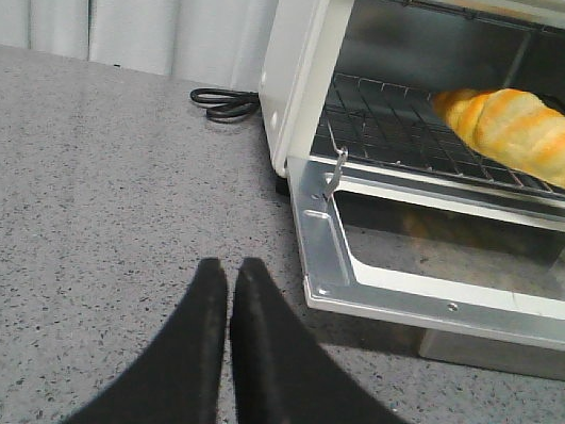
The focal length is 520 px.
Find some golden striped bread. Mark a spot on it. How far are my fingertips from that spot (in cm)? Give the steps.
Where the fingertips would meet: pixel (231, 296), depth ≈ 11.6 cm
Golden striped bread: pixel (505, 125), depth ≈ 39.2 cm
Forward = object depth - fingertip depth = 39.2 - 11.6 = 27.6 cm
Right of the fingertips ≈ 20.2 cm
Down from the fingertips ≈ -4.9 cm
Distance = √(forward² + right² + down²) = √(27.6² + 20.2² + (-4.9)²) = 34.6 cm
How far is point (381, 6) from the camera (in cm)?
58.3
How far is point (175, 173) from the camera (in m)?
0.443
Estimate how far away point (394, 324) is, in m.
0.323
